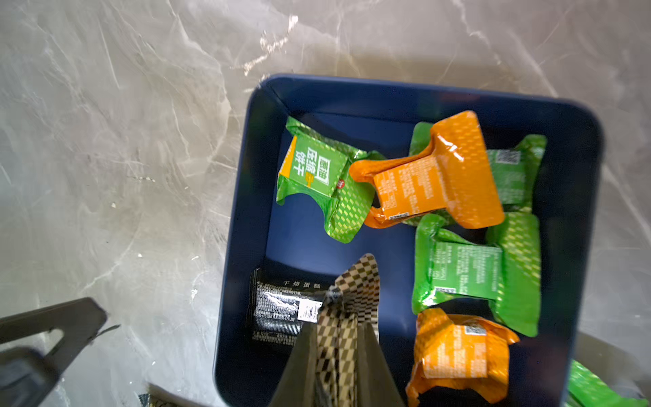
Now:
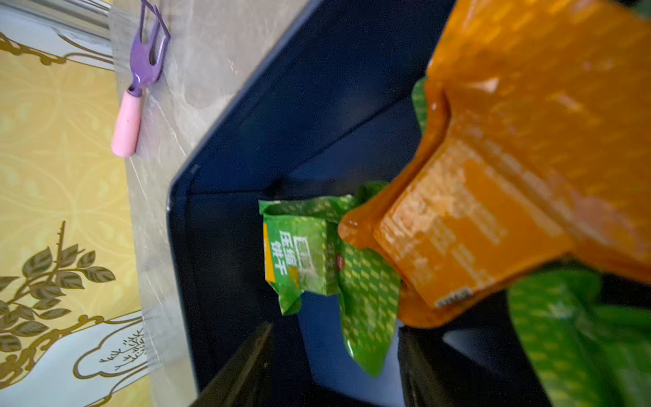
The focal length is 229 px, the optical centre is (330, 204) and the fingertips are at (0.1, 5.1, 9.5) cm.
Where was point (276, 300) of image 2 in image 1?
[270, 190]
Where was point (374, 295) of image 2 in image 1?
[355, 207]
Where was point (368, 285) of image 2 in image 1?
[354, 201]
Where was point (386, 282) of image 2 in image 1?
[364, 203]
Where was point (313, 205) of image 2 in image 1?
[335, 144]
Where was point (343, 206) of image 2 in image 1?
[357, 154]
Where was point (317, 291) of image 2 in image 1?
[323, 194]
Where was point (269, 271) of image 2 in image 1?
[286, 168]
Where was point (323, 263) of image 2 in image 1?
[336, 180]
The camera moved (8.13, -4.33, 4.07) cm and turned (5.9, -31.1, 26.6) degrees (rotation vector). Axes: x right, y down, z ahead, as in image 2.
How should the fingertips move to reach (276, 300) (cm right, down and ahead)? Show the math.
Match in image 1: (270, 190)
Lens distortion: small
Corrected for the turn = (270, 190) rotated by (-5.9, 31.1, -26.6) degrees = (399, 213)
Parallax in x = 399 - 276 = 123 px
Pixels from centre = 399 - 330 = 69 px
Depth = (focal length * move right - pixels from centre * move ahead) / parallax = (229 * 8.13 - 69 * 4.07) / 123 = (1861.77 - 280.83) / 123 = 1580.94 / 123 = 12.9 cm
Right of the camera ≈ -3.0 cm
Down from the camera ≈ 5.0 cm
Offset = (right, down, depth) - fingertips = (-3.0, 5.0, 12.9) - (0.1, 5.1, 9.5) = (-3.1, -0.1, 3.4) cm
Between the fingers? no
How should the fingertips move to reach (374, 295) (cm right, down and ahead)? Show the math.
Match in image 1: (355, 207)
Lens distortion: small
Corrected for the turn = (355, 207) rotated by (-5.9, 31.1, -26.6) degrees = (504, 186)
Parallax in x = 504 - 374 = 130 px
Pixels from centre = 504 - 330 = 174 px
Depth = (focal length * move right - pixels from centre * move ahead) / parallax = (229 * 8.13 - 174 * 4.07) / 130 = (1861.77 - 708.18) / 130 = 1153.59 / 130 = 8.9 cm
Right of the camera ≈ 1.7 cm
Down from the camera ≈ 3.3 cm
Offset = (right, down, depth) - fingertips = (1.7, 3.3, 8.9) - (0.1, 5.1, 9.5) = (1.6, -1.8, -0.6) cm
Between the fingers? no
